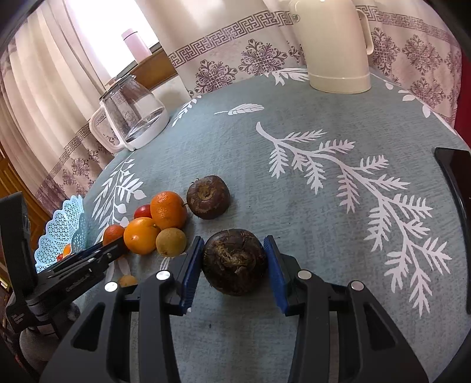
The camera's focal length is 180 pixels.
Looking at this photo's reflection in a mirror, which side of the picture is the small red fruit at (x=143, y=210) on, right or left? right
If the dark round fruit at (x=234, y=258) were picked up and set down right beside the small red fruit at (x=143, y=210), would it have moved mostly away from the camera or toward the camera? away from the camera
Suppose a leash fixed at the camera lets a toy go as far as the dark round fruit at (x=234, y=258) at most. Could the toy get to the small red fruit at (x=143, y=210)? no
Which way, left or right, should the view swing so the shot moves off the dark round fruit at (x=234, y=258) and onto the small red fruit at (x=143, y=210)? left
